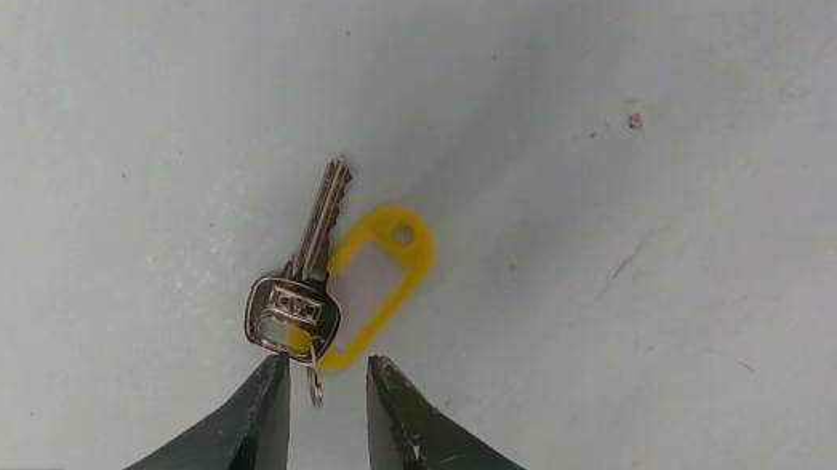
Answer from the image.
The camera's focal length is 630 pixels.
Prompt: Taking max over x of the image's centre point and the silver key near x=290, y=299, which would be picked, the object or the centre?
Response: the centre

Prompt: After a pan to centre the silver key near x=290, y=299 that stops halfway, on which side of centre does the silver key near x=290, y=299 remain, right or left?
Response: left

